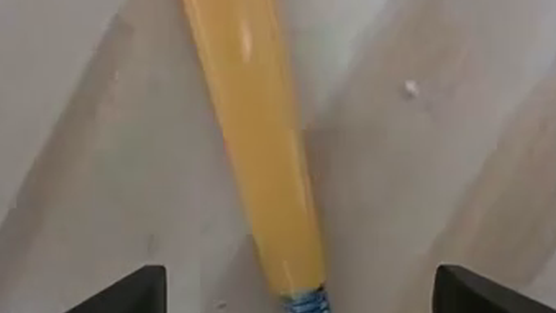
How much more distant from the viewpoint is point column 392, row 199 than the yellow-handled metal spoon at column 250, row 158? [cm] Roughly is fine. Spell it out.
Two centimetres
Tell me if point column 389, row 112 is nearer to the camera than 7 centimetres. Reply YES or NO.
NO
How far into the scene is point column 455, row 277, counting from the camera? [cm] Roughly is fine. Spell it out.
Ten centimetres
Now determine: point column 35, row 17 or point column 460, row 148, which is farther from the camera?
Point column 460, row 148
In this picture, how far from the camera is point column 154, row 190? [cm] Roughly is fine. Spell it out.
Eleven centimetres
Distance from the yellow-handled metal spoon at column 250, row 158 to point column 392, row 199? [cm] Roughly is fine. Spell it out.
Four centimetres
